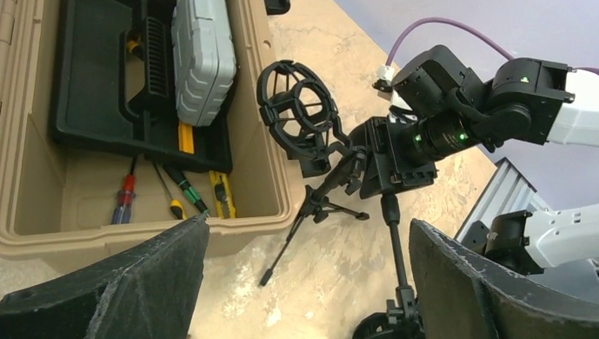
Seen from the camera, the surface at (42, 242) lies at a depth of 11 inches.
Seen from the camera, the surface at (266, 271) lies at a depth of 19 inches.
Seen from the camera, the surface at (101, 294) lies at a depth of 3 inches.
